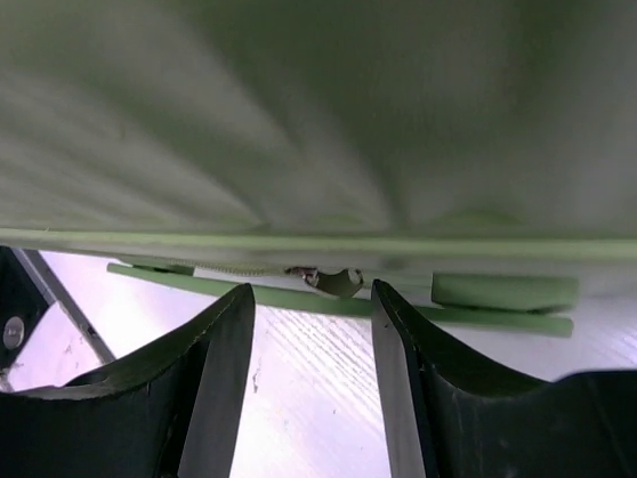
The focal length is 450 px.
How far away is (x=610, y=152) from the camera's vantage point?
0.094 meters

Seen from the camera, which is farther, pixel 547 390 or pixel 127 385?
pixel 127 385

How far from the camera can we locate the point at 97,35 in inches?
3.25

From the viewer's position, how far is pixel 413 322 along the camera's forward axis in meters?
0.106

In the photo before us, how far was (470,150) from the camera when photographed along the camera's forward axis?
100mm

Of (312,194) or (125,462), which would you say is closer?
(125,462)

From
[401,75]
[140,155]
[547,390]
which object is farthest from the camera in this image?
[140,155]

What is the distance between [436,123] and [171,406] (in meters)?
0.074

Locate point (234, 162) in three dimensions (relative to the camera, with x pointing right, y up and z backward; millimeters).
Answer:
(-22, 20, -117)

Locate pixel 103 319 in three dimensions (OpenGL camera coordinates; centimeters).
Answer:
(-17.4, -6.5, -36.6)

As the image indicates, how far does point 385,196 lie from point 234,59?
2.22 inches

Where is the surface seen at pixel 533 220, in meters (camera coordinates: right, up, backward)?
(0.060, 0.005, -0.124)

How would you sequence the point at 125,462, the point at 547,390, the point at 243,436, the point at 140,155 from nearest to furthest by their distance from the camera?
the point at 547,390 → the point at 125,462 → the point at 140,155 → the point at 243,436

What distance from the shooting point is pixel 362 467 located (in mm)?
244

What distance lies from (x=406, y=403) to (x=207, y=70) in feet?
0.247

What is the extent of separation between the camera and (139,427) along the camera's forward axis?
0.204 ft

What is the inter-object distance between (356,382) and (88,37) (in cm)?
22.1

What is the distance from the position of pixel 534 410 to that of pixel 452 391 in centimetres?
2.4

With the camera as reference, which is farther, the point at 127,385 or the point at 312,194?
the point at 312,194

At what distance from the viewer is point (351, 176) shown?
0.381ft

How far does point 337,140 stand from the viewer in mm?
103

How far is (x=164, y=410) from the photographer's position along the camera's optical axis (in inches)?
2.80

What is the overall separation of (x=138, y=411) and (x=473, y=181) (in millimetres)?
88
